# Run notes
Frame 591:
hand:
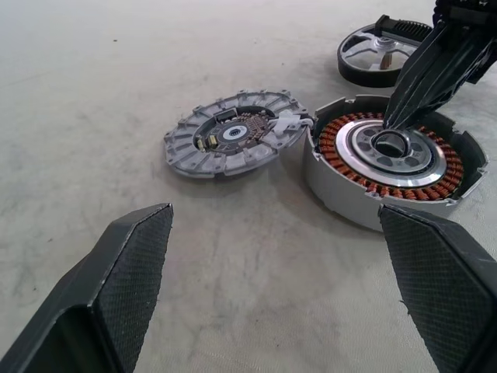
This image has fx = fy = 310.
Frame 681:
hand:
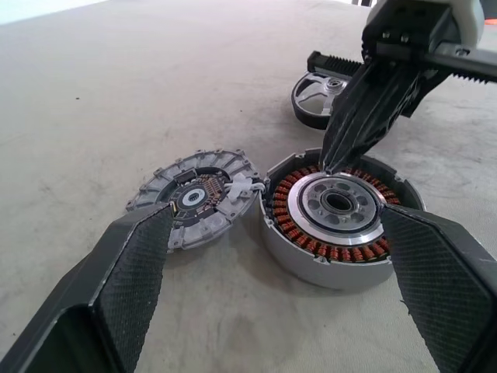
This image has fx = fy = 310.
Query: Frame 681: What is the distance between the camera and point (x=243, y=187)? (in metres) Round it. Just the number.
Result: 0.18
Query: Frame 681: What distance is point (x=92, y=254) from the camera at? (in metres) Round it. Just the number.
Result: 0.07
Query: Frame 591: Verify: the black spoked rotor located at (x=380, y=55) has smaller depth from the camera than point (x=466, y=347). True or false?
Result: False
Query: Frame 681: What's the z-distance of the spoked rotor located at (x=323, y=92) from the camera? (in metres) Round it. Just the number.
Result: 0.27
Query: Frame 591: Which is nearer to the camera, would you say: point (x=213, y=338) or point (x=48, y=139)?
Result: point (x=213, y=338)
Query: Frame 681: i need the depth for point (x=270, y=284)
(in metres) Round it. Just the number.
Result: 0.16
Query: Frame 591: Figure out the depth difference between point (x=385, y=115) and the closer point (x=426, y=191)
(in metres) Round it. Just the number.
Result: 0.03
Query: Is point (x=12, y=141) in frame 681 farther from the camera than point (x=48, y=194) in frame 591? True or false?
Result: True
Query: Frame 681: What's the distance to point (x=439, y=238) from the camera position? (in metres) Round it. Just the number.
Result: 0.07
